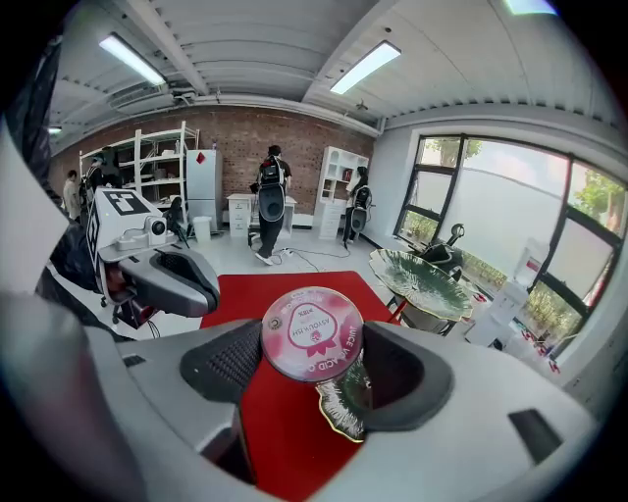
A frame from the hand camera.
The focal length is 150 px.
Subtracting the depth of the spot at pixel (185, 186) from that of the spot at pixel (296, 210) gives one hundred thirty-two centimetres.
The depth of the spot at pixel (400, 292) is sixteen centimetres.
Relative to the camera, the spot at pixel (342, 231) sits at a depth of three hundred eighty-one centimetres.
